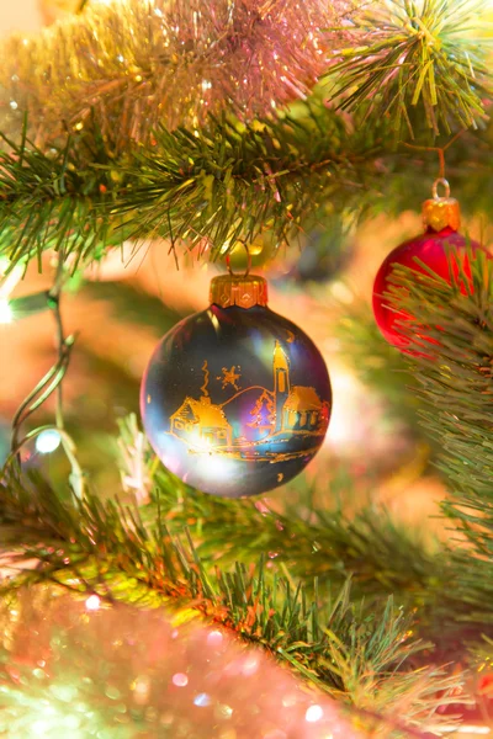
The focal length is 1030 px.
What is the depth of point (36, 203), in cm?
32.0
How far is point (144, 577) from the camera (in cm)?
33.4
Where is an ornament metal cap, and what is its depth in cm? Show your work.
Position in the image: (239, 287)
Edges: (211, 290), (266, 285)
Apparent size = sqrt((266 - 211)**2 + (290 - 285)**2) = 55 px
Actual size ~ 1.9 cm
Distance = focal length * actual size / apparent size = 1030 * 1.9 / 55 = 35.6 cm
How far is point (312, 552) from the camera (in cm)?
40.9
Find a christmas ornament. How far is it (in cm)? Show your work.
Position in the image: (237, 394)
Edges: (232, 495), (247, 271)
Apparent size = sqrt((247 - 232)**2 + (495 - 271)**2) = 225 px
Actual size ~ 7.4 cm
Distance = focal length * actual size / apparent size = 1030 * 7.4 / 225 = 33.9 cm
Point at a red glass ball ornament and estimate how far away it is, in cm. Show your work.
Position in the image: (431, 255)
Edges: (386, 339), (456, 201)
Apparent size = sqrt((456 - 386)**2 + (339 - 201)**2) = 155 px
Actual size ~ 5.3 cm
Distance = focal length * actual size / apparent size = 1030 * 5.3 / 155 = 35.2 cm
